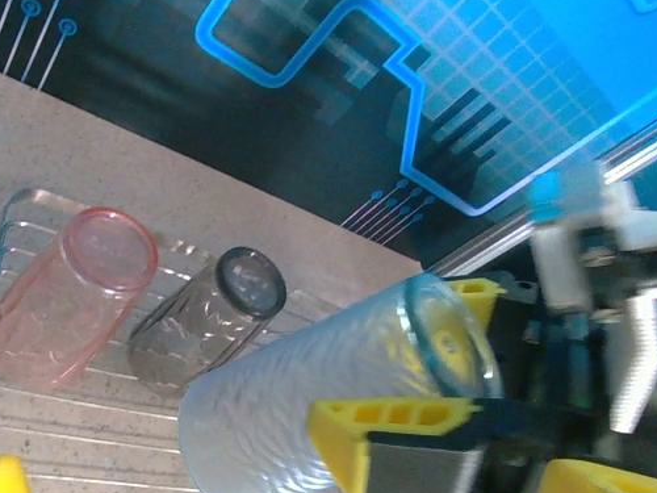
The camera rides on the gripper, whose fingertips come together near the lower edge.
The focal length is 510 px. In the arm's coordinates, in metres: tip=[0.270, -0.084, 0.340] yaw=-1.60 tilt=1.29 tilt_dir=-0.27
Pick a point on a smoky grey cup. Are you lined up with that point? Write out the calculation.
Smoky grey cup: at (208, 318)
Where the gripper would land if it went straight down: below the picture
Error right in the picture ~ 0.085 m
Error up in the picture ~ 0.201 m
Picture right, in the arm's axes = (cos(yaw), sin(yaw)) = (cos(-1.60), sin(-1.60)) = (-0.029, -1.000)
Picture up, in the arm's axes = (-sin(yaw), cos(yaw)) = (1.000, -0.029)
Move = error right * picture right + error up * picture up = 0.085 * (-0.029, -1.000) + 0.201 * (1.000, -0.029) = (0.199, -0.091) m
Target = tip + move = (0.270, -0.084) + (0.199, -0.091) = (0.469, -0.175) m
Length of the move = sqrt(0.199**2 + (-0.091)**2) = 0.219 m
Lined up (within 0.02 m)? 0.219 >= 0.02, so no
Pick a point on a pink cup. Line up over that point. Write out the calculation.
Pink cup: at (70, 299)
Where the gripper would land if it went straight down: below the picture
Error right in the picture ~ -0.010 m
Error up in the picture ~ 0.166 m
Picture right, in the arm's axes = (cos(yaw), sin(yaw)) = (cos(-1.60), sin(-1.60)) = (-0.029, -1.000)
Picture up, in the arm's axes = (-sin(yaw), cos(yaw)) = (1.000, -0.029)
Move = error right * picture right + error up * picture up = -0.010 * (-0.029, -1.000) + 0.166 * (1.000, -0.029) = (0.166, 0.005) m
Target = tip + move = (0.270, -0.084) + (0.166, 0.005) = (0.436, -0.079) m
Length of the move = sqrt(0.166**2 + 0.005**2) = 0.166 m
Already lined up (within 0.02 m)? 0.166 >= 0.02, so no
